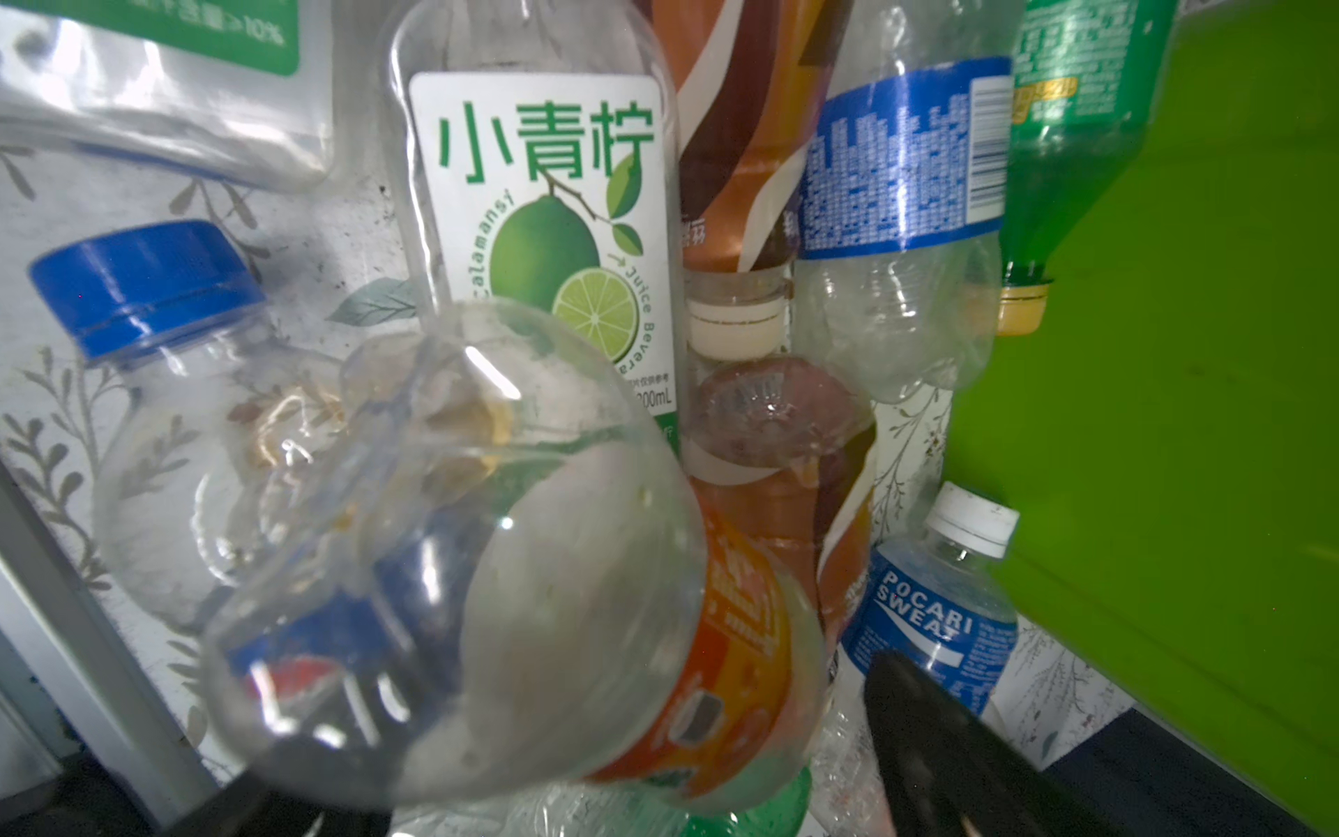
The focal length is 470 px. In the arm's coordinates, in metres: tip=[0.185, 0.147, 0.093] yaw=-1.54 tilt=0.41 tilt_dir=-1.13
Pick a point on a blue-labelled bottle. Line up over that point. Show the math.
Blue-labelled bottle: pixel (155, 298)
Where the gripper would land: (641, 675)
Gap right in the image ≈ -0.078 m
Gap up in the image ≈ 0.068 m
Image right, in the arm's axes = (cos(yaw), sin(yaw)) = (cos(-1.54), sin(-1.54)) = (0.031, -1.000)
Image up, in the arm's axes = (-sin(yaw), cos(yaw)) = (1.000, 0.031)
Move = gap right * image right + gap up * image up = -0.078 * (0.031, -1.000) + 0.068 * (1.000, 0.031) = (0.066, 0.080) m
Target = tip + move = (0.185, 0.147) + (0.066, 0.080) = (0.251, 0.227) m
Length of the move = sqrt(0.066^2 + 0.080^2) = 0.104 m
Lined up to begin with (within 0.02 m)? 0.104 >= 0.02, so no
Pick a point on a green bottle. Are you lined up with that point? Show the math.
Green bottle: pixel (1090, 50)
Where the gripper would land: (641, 675)
Gap right in the image ≈ 0.145 m
Gap up in the image ≈ 0.127 m
Image right, in the arm's axes = (cos(yaw), sin(yaw)) = (cos(-1.54), sin(-1.54)) = (0.031, -1.000)
Image up, in the arm's axes = (-sin(yaw), cos(yaw)) = (1.000, 0.031)
Move = gap right * image right + gap up * image up = 0.145 * (0.031, -1.000) + 0.127 * (1.000, 0.031) = (0.131, -0.141) m
Target = tip + move = (0.185, 0.147) + (0.131, -0.141) = (0.316, 0.006) m
Length of the move = sqrt(0.131^2 + (-0.141)^2) = 0.192 m
Lined up (within 0.02 m)? 0.192 >= 0.02, so no
